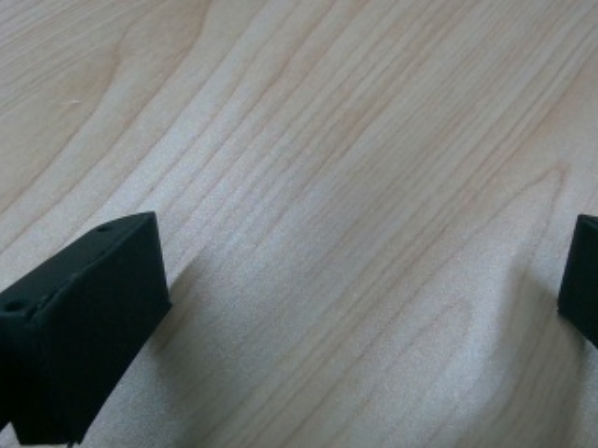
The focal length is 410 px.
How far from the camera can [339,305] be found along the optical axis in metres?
0.097

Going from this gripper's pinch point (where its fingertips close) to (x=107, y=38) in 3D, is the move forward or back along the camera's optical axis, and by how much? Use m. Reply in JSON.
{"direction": "forward", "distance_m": 0.024}

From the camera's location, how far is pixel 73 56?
0.439 ft

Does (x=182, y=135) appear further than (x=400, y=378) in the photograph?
Yes

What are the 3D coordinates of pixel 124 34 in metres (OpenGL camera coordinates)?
(-0.057, 0.062, -0.137)

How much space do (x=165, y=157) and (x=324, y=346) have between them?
68 mm

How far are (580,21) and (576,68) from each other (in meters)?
0.022

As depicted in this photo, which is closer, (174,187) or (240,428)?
(240,428)

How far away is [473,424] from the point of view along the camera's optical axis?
8.4 cm

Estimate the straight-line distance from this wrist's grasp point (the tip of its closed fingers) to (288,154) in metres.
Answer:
0.034

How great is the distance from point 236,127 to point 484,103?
0.244 feet

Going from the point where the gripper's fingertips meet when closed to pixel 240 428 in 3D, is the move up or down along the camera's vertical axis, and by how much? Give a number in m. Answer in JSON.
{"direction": "down", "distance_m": 0.036}

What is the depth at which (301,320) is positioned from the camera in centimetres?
9.6

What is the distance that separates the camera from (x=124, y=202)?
112mm

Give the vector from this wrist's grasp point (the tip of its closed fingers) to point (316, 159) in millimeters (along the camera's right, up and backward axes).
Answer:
(-13, 25, -1)

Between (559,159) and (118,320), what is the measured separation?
116 mm

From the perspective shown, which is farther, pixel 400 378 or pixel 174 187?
pixel 174 187

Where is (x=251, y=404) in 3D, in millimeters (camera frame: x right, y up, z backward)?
(-10, -39, -89)

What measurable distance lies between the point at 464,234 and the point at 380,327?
0.108 ft

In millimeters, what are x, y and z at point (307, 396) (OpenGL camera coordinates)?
(2, -38, -89)

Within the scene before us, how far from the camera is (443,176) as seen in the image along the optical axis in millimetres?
109

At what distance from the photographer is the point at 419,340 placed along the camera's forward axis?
92 mm

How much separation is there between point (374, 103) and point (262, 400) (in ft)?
0.283

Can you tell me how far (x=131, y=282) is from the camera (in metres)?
0.076

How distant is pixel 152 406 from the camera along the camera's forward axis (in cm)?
9.1
